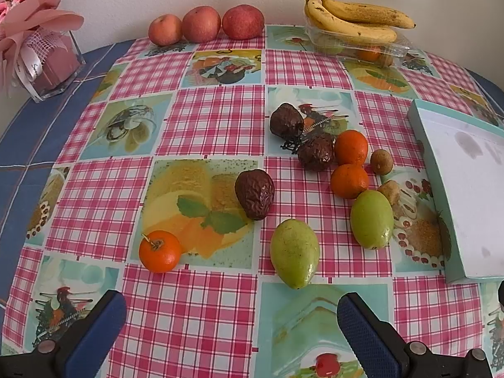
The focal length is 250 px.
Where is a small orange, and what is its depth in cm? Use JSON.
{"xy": [159, 252], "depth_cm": 19.1}
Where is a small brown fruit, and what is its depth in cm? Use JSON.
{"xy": [380, 161], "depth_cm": 21.5}
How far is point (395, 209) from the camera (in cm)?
21.2
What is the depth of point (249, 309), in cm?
19.0
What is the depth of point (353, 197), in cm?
20.7
